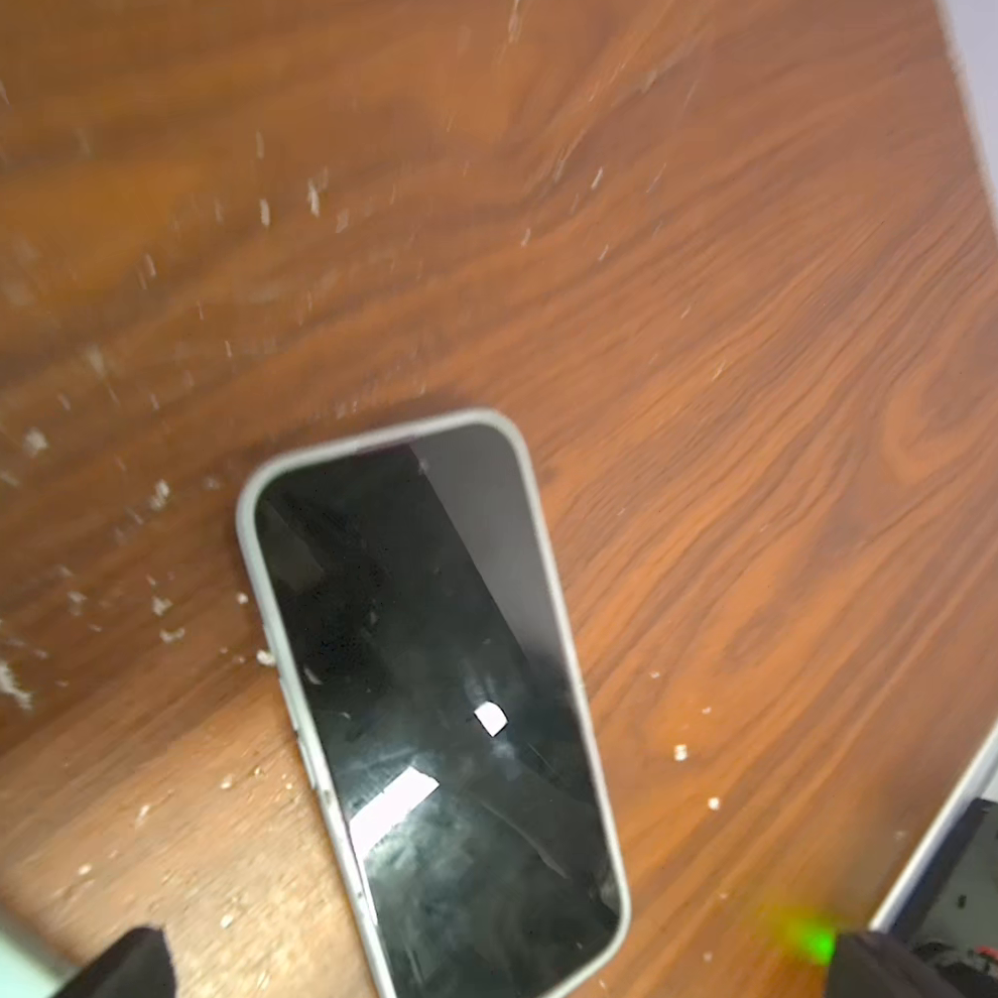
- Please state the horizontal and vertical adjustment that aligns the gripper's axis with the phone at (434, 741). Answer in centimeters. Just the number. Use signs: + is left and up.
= 1.5, -3.5
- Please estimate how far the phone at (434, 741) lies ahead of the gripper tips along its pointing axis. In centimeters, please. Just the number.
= 7.6
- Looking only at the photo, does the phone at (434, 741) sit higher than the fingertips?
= yes
